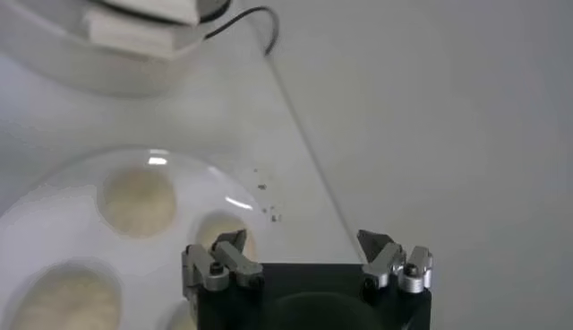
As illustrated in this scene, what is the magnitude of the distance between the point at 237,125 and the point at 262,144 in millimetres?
54

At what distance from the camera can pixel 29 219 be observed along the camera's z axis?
275mm

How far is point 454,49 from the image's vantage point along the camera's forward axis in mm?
393

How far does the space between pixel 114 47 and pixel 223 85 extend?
10.10 inches

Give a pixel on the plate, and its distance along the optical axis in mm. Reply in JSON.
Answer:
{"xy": [53, 215], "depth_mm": 290}

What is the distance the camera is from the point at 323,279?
5.94 inches

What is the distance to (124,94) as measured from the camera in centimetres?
41.9

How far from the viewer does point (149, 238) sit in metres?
0.345

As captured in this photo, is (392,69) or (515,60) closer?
(515,60)

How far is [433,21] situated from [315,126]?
261 millimetres

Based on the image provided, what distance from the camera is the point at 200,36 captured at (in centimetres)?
40.3

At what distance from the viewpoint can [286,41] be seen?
60.7cm

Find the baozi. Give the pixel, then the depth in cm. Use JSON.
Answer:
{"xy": [135, 199], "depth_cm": 35.0}

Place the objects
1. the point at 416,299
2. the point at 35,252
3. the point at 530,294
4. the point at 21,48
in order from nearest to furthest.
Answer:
the point at 416,299 < the point at 35,252 < the point at 21,48 < the point at 530,294

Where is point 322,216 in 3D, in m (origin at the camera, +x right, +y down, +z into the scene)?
(0.058, 0.085, 0.528)

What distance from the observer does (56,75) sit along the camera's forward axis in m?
0.373

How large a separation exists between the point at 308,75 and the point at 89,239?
44.7 centimetres

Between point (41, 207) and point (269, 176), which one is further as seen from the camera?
point (269, 176)

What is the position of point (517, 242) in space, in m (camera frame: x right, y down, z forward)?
(0.290, 0.094, 0.374)
